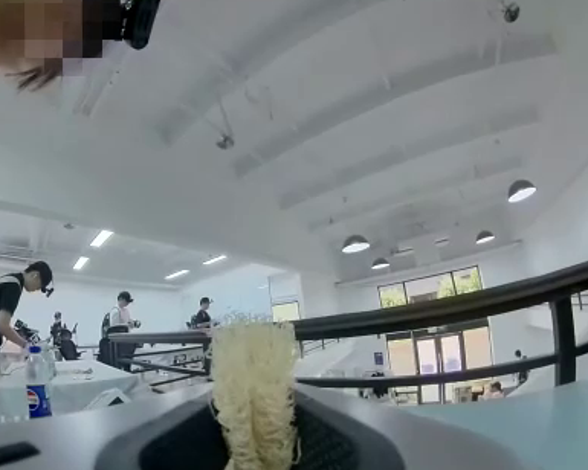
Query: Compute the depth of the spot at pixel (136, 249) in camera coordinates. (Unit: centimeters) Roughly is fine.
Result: It's 457 cm away.
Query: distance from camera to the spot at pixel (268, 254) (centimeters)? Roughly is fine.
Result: Its depth is about 459 cm.
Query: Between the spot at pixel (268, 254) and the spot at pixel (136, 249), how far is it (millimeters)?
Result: I get 3079 mm.
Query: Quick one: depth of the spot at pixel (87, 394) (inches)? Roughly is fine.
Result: Roughly 28 in.
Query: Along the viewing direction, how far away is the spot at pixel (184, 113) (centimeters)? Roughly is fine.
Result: About 266 cm from the camera.
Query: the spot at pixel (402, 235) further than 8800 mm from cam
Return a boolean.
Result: false
